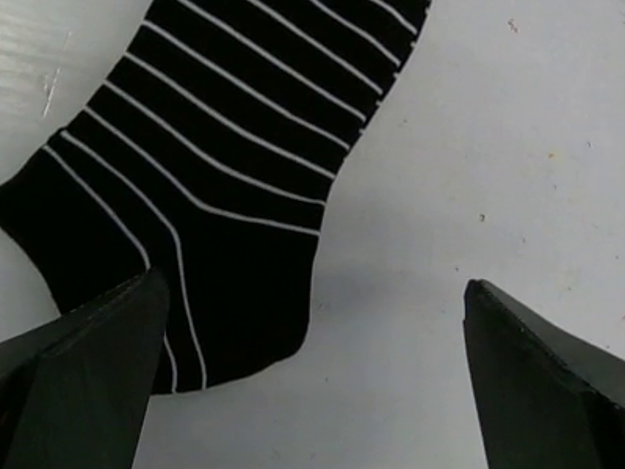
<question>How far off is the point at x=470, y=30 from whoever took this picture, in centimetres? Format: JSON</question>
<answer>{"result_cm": 22.5}</answer>
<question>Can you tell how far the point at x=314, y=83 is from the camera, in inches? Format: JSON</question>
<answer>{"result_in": 7.7}</answer>
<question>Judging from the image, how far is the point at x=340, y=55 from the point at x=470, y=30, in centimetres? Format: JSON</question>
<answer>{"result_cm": 6.1}</answer>
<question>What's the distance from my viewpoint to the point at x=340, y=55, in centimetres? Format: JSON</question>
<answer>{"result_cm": 19.6}</answer>
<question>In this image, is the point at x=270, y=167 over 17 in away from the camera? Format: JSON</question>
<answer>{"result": false}</answer>
